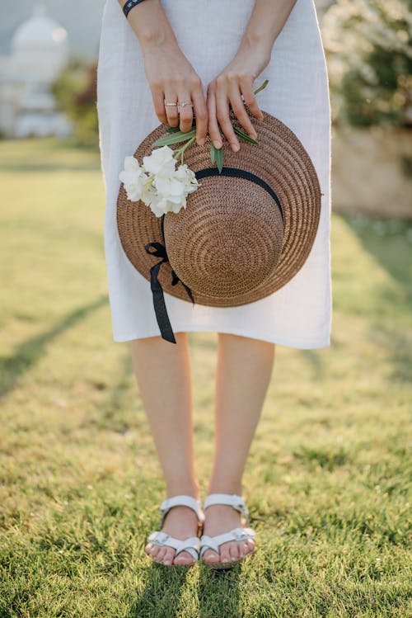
* **the woven straw hat near x=227, y=222 real width:** 0.34 m
* **grip width for the white sandal near x=226, y=535:** 0.10 m
* **range to the white sandal near x=226, y=535:** 1.76 m
* **true width of the hat crown near x=225, y=238:** 0.18 m
* **point-to-point distance the hat crown near x=225, y=238–the woven straw hat near x=227, y=222:** 0.03 m
